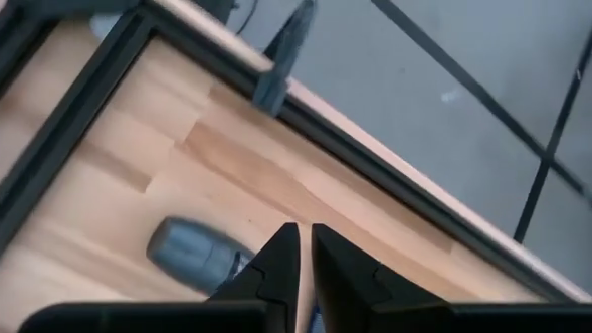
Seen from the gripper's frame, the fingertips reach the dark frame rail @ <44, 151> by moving 6.3 inches left, 0.2 inches up and 4.1 inches forward.
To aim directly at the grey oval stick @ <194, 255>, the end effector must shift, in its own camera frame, down.
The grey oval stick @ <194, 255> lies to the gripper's left.
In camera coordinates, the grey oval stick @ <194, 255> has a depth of 8.4 inches.
